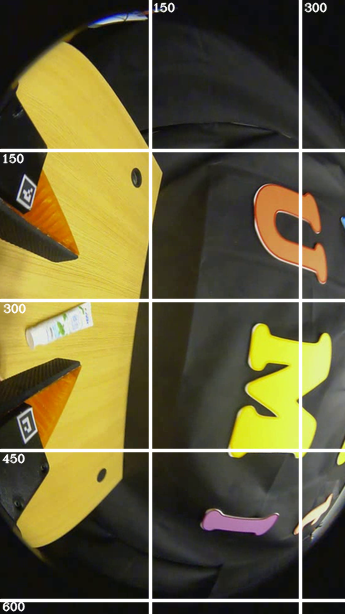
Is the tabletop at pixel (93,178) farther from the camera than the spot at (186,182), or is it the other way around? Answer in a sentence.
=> Between the tabletop at pixel (93,178) and the spot at (186,182), the one lying at greater depth is the spot at (186,182).
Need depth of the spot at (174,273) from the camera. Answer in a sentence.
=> Relative to the camera, the spot at (174,273) sits at a depth of 0.466 m.
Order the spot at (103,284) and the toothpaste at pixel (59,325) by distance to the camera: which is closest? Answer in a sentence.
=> Comparing the spot at (103,284) with the toothpaste at pixel (59,325), the nearer to the camera is the toothpaste at pixel (59,325).
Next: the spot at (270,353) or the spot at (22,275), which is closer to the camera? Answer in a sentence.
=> Of the spot at (270,353) and the spot at (22,275), the shallower in depth is the spot at (22,275).
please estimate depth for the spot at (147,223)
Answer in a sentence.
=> The estimated depth of the spot at (147,223) from the camera is 0.485 m.
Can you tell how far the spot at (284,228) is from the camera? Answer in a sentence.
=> From where the picture was taken, the spot at (284,228) is about 0.405 m away.
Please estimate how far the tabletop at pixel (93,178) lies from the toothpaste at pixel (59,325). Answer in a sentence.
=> The estimated distance from the toothpaste at pixel (59,325) to the tabletop at pixel (93,178) is 0.253 m.
